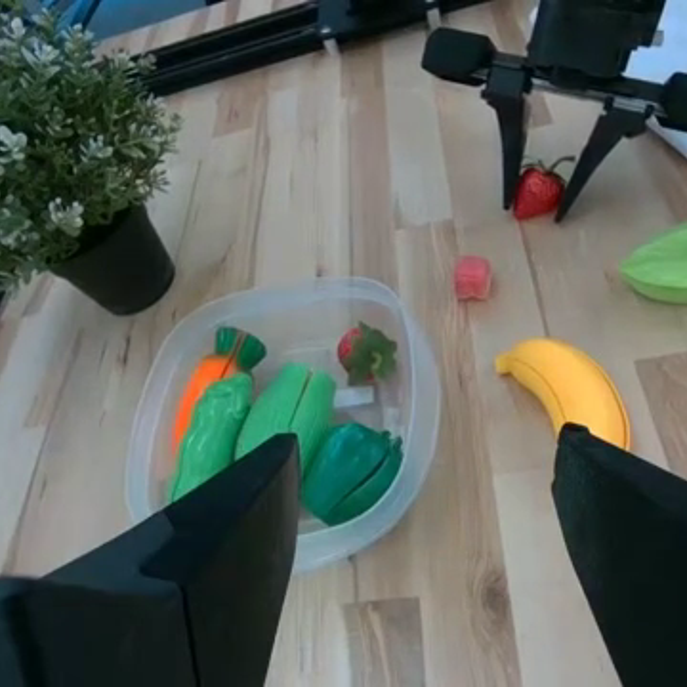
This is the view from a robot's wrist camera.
Question: how far to strafe and how far to raise or lower to aim at the small strawberry near [539, 191]
Answer: 4.1 inches to the right and 0.6 inches up

Question: Is the banana near [556, 371] right of the gripper or left of it?
Answer: right

Question: Along the line the hand is pointing, how far ahead of the fingertips does the small strawberry near [539, 191] lie?
Answer: ~12.8 inches

Question: How far must the jaws travel forward to reach the level of the banana near [556, 371]?
Answer: ~8.0 inches

